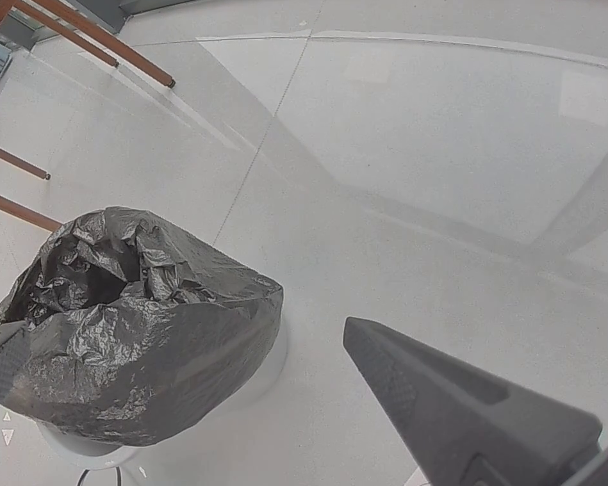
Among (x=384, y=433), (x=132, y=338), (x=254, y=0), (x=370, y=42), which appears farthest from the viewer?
(x=254, y=0)

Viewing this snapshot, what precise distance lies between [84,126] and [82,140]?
0.163ft

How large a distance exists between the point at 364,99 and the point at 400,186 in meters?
0.135

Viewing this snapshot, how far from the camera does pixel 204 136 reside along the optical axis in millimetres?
557

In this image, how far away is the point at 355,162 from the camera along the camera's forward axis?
0.439m

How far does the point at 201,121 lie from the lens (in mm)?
567

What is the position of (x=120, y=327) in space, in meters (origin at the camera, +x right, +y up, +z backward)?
(-0.096, -0.050, -0.164)

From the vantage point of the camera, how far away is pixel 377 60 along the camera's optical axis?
44.8 centimetres

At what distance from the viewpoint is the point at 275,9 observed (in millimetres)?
549

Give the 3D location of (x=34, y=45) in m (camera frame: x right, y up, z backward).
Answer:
(-1.644, 1.223, -1.373)

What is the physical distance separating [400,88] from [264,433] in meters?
0.471

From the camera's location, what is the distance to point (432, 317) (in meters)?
0.371

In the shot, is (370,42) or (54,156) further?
(54,156)

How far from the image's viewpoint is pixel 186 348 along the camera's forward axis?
0.181 metres

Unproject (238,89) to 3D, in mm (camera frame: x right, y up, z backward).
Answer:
(-106, 271, -546)

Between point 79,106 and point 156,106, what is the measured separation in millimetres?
425

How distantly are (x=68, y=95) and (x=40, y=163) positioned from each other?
274 millimetres

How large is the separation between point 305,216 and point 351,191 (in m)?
0.068

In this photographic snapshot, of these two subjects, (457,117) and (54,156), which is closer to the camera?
(457,117)

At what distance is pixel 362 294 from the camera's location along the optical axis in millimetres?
406

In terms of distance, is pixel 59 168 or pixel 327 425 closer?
pixel 327 425

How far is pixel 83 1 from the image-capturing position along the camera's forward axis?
0.658m

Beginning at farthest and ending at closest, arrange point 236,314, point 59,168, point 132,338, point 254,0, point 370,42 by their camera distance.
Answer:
point 59,168, point 254,0, point 370,42, point 236,314, point 132,338
